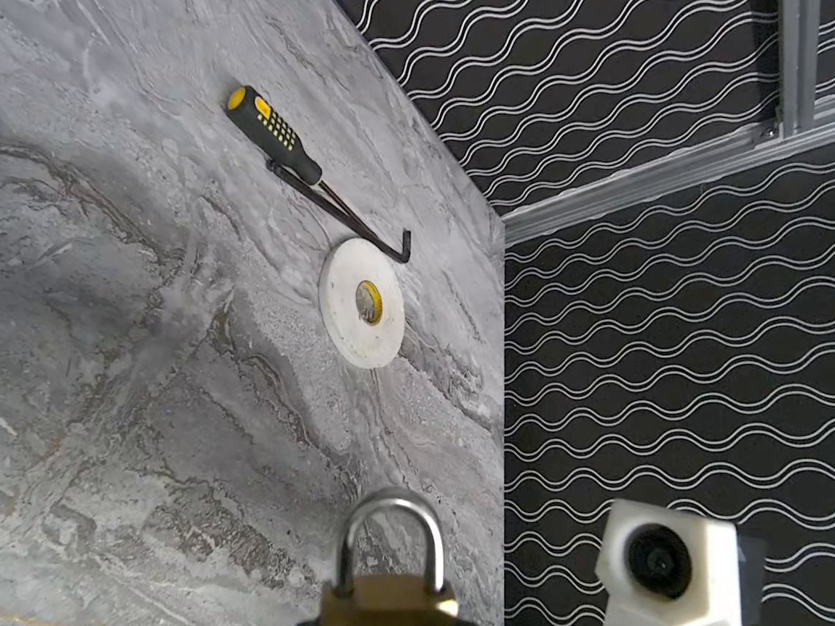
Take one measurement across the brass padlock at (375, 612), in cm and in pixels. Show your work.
True size ≈ 2.4 cm
Opposite edges: (321, 608), (455, 620)
Size in the image = √((455 − 321)² + (620 − 608)²) = 135 px
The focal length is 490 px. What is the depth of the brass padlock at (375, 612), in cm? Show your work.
Distance from the camera = focal length × true size / size in the image = 490 × 2.4 / 135 = 8.7 cm
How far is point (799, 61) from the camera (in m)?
0.54
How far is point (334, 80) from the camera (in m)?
0.50
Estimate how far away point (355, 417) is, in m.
0.45
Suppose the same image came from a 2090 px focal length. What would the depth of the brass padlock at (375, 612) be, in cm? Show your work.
Distance from the camera = focal length × true size / size in the image = 2090 × 2.4 / 135 = 37.2 cm
